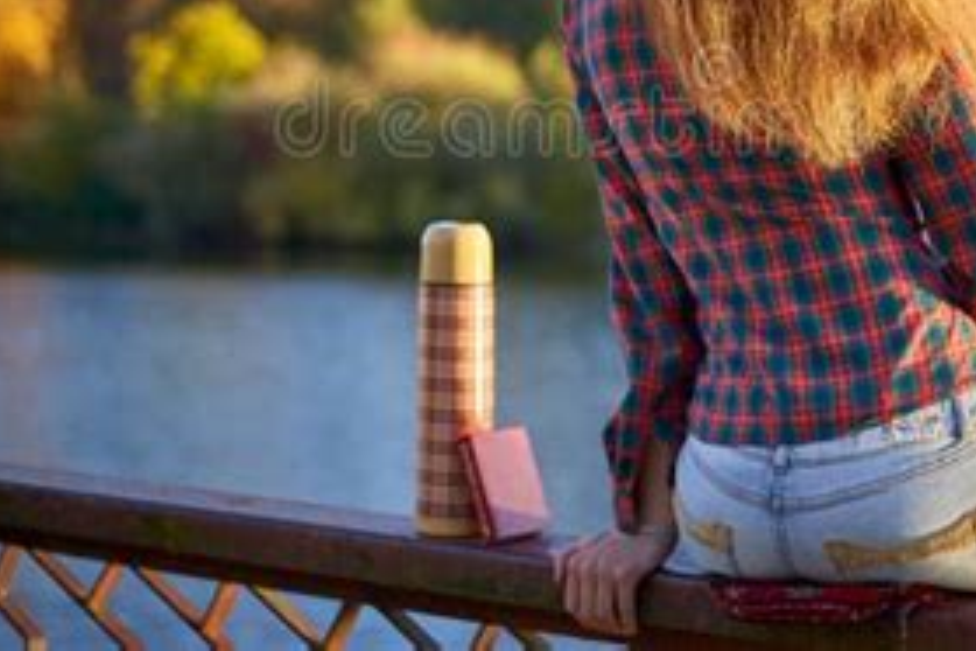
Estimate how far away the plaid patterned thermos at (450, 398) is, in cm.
183.2
